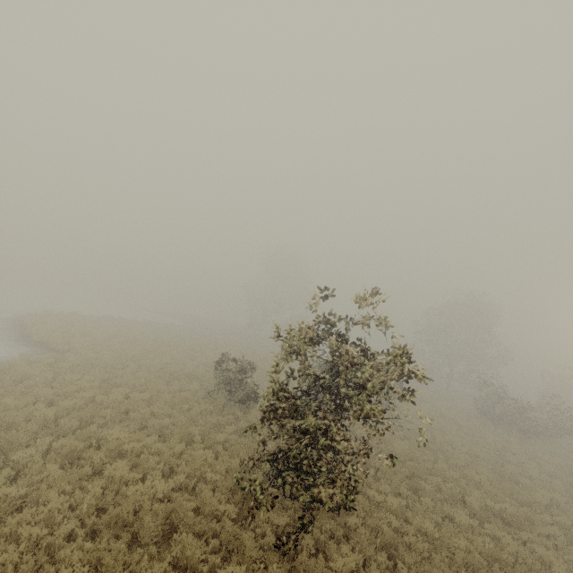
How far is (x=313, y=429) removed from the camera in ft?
22.9

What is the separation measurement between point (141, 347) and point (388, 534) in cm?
2197

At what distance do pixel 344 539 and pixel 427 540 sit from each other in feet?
9.44

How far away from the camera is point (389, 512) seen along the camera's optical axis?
9.27 metres

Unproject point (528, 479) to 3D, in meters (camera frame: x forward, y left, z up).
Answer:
(15.52, -13.12, -10.45)

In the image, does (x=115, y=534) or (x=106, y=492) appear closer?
(x=115, y=534)

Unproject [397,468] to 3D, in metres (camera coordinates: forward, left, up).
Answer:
(12.53, -4.88, -7.97)

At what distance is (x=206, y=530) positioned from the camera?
7.14 metres

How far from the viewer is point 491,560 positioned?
8.35 m

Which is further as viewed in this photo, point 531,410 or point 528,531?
point 531,410

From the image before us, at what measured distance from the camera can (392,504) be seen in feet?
32.8

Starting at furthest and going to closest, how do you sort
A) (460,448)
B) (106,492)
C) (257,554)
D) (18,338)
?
(18,338)
(460,448)
(106,492)
(257,554)

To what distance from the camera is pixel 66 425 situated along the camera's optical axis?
10352mm

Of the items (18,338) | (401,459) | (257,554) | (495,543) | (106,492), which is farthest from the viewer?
(18,338)

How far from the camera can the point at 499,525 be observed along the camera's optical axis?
10.4 meters

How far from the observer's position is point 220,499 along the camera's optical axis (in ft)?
27.9

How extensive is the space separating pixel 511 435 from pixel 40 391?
32513 mm

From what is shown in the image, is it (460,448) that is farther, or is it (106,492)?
(460,448)
